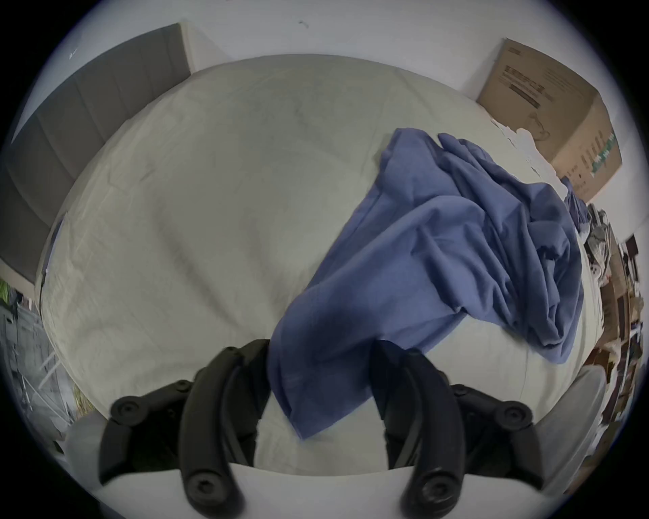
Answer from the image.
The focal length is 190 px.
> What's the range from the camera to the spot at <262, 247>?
5.2 inches
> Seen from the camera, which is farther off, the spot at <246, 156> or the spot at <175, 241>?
the spot at <246, 156>
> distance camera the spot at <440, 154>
8.0 inches
